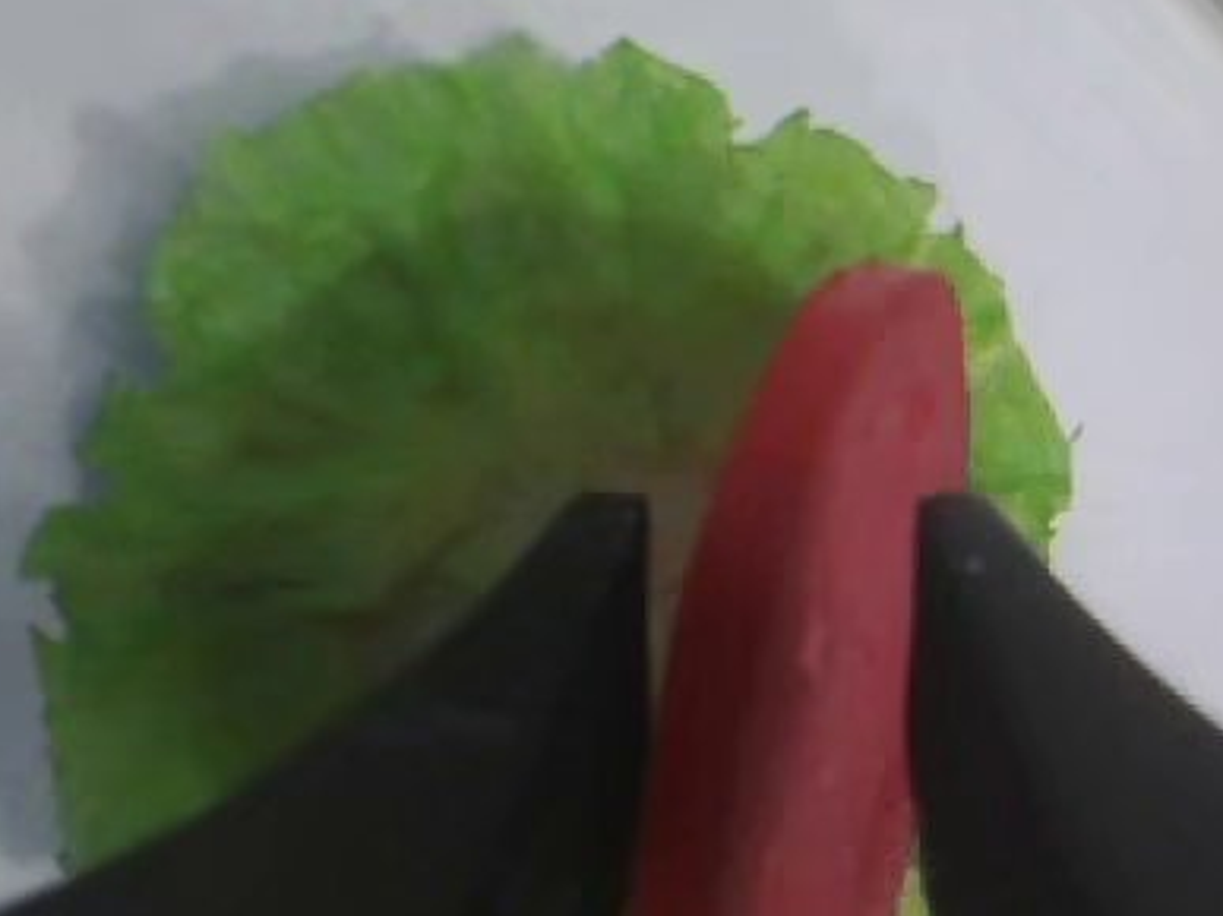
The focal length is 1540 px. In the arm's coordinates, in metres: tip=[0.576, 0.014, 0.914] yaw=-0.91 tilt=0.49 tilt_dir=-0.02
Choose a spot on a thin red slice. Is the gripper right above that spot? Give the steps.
Thin red slice: at (772, 854)
Where the gripper would land: (787, 609)
Error right in the image ~ -0.001 m
Error up in the image ~ -0.018 m
Image right, in the arm's axes = (cos(yaw), sin(yaw)) = (cos(-0.91), sin(-0.91)) = (0.614, -0.790)
Image up, in the arm's axes = (-sin(yaw), cos(yaw)) = (0.790, 0.614)
Move = error right * image right + error up * image up = -0.001 * (0.614, -0.790) + (-0.018) * (0.790, 0.614) = (-0.015, -0.010) m
New position = tip + move = (0.576, 0.014) + (-0.015, -0.010) = (0.561, 0.004) m
Distance to move = sqrt((-0.015)**2 + (-0.010)**2) = 0.018 m
Lined up (within 0.02 m)? 0.018 < 0.02, so yes
